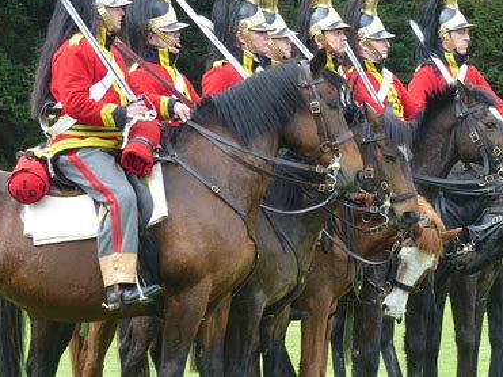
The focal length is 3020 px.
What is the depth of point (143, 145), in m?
17.31
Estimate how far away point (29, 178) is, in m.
16.98
